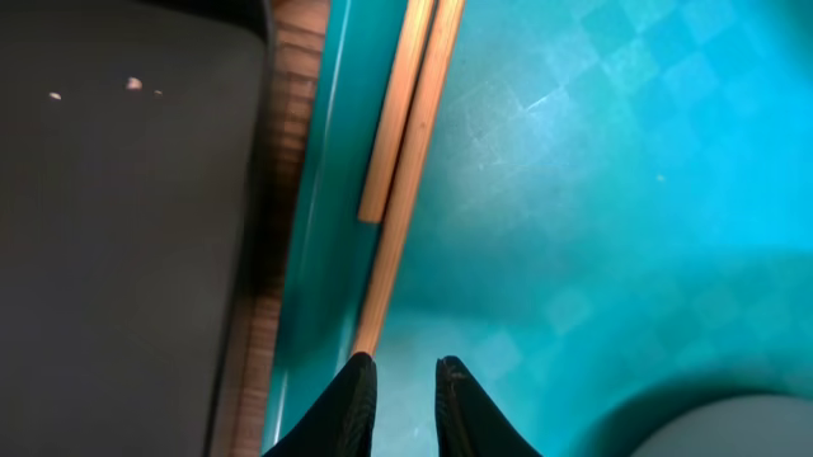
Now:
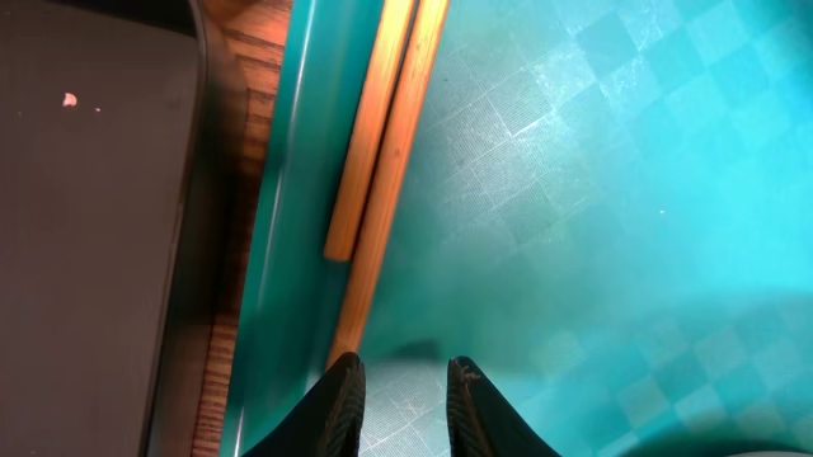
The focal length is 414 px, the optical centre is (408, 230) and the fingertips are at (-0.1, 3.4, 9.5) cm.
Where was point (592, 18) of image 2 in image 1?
[595, 5]
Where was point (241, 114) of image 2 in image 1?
[286, 94]
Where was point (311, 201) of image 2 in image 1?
[347, 169]
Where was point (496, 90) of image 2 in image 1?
[509, 70]
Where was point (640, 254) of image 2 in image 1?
[640, 218]
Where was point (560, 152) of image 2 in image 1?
[567, 125]
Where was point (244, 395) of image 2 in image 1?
[288, 360]
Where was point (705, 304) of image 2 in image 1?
[701, 263]
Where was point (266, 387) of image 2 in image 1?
[306, 347]
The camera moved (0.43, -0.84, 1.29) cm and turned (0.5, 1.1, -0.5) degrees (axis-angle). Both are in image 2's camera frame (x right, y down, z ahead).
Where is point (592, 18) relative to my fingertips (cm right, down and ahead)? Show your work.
Same point in image 1: (595, 5)
Lens distortion: small
With the camera's turn undone = (595, 5) rotated by (-0.5, -1.1, 0.5) degrees = (587, 13)
Disparity in x = 587 - 592 = -5 px, too small to triangulate
Depth by eye ≈ 10.1 cm
Right of the camera = (x - centre x) × depth / focal length = (592 - 408) × 10.1 / 414 = 4.5 cm
Down from the camera = (y - centre y) × depth / focal length = (18 - 230) × 10.1 / 414 = -5.2 cm
Offset = (right, down, depth) - fingertips = (4.5, -5.2, 10.1) - (-0.1, 3.4, 9.5) = (4.6, -8.6, 0.6) cm
Would the fingertips close on that exact spot? no
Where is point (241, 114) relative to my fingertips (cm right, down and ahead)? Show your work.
Same point in image 1: (286, 94)
Lens distortion: small
With the camera's turn undone = (286, 94) rotated by (-0.5, -1.1, 0.5) degrees = (279, 96)
Disparity in x = 279 - 241 = 38 px
Pixels from centre = 279 - 408 = -129 px
Depth = (focal length × move right - pixels from centre × move ahead) / disparity = (414 × 0.43 - (-129) × 1.29) / 38 = (178.02 - (-166.41)) / 38 = 344.43 / 38 = 9.1 cm
Right of the camera = (x - centre x) × depth / focal length = (241 - 408) × 9.1 / 414 = -3.7 cm
Down from the camera = (y - centre y) × depth / focal length = (114 - 230) × 9.1 / 414 = -2.5 cm
Offset = (right, down, depth) - fingertips = (-3.7, -2.5, 9.1) - (-0.1, 3.4, 9.5) = (-3.6, -5.9, -0.4) cm
Would the fingertips close on that exact spot? no
